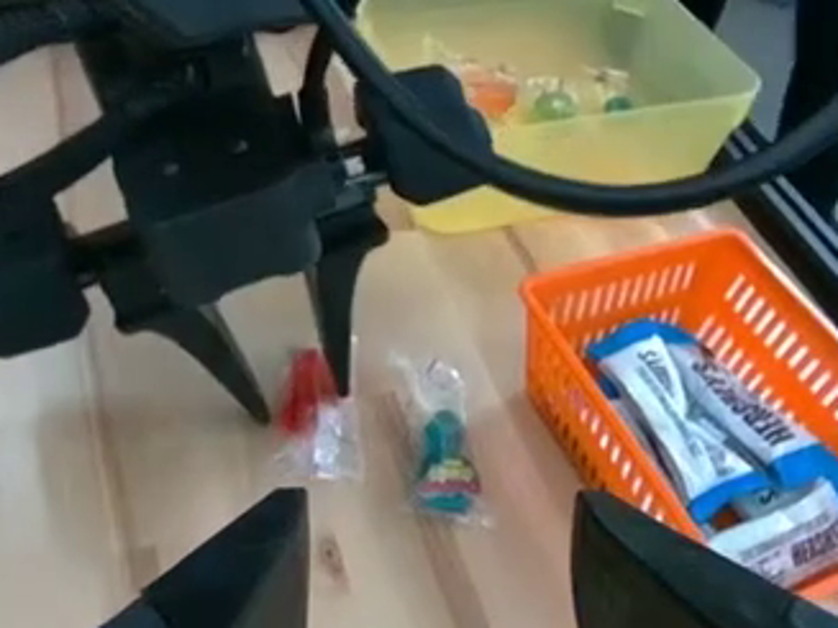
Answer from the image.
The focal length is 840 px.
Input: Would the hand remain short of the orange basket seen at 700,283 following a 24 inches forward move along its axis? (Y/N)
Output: N
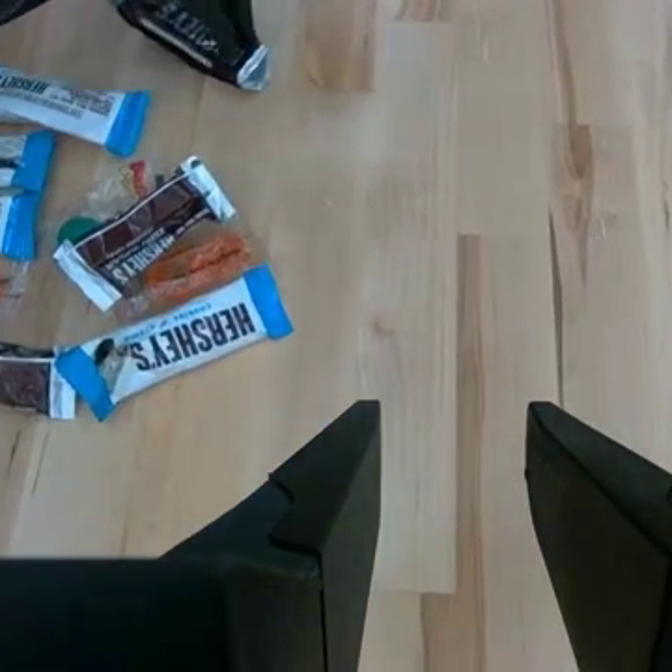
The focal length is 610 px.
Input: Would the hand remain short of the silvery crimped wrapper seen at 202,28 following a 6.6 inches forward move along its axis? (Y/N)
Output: Y
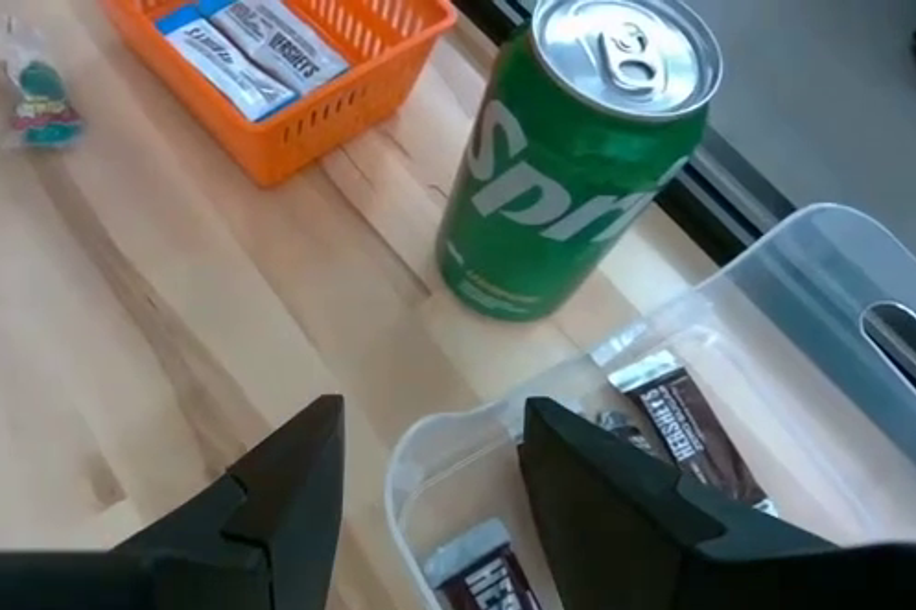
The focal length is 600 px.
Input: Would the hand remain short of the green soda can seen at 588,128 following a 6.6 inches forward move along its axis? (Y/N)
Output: N
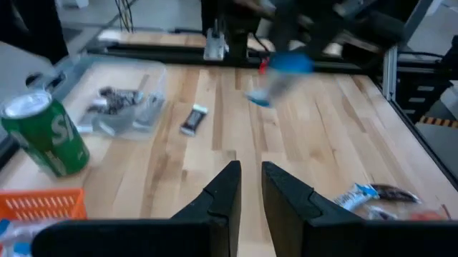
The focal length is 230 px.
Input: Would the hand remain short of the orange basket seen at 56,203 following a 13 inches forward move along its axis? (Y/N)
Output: N
